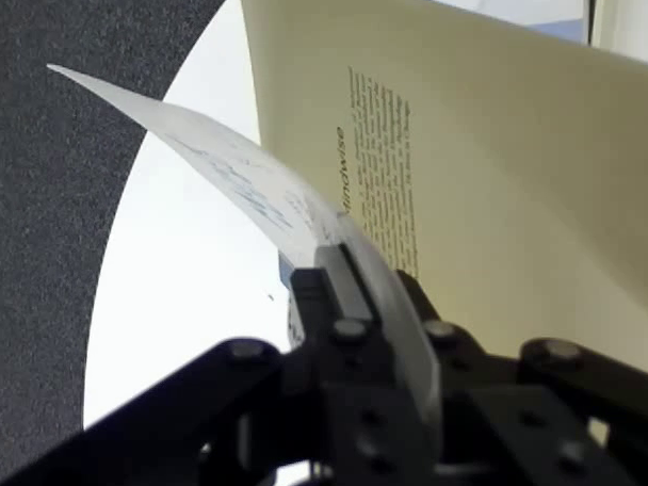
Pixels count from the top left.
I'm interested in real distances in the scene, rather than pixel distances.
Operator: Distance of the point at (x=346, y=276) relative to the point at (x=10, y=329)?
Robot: Just about 240.3 cm.
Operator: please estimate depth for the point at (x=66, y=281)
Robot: Roughly 208.6 cm from the viewpoint.
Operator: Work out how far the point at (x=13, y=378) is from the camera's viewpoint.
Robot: Close to 231.6 cm.
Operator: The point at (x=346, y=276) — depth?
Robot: Around 15.5 cm.
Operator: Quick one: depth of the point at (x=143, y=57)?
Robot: 181.3 cm, roughly.
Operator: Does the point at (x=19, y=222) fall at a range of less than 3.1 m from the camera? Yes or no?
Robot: Yes.
